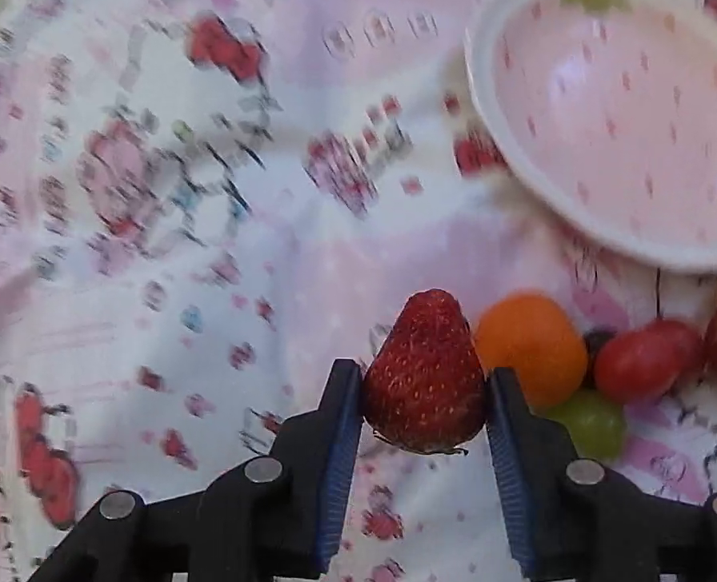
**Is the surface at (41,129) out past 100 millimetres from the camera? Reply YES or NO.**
YES

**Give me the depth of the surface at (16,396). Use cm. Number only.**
16.9

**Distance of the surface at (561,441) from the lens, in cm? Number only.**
8.6

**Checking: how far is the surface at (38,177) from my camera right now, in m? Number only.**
0.207

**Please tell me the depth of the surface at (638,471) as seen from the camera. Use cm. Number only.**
15.6

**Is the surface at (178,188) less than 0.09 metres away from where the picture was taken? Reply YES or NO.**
NO

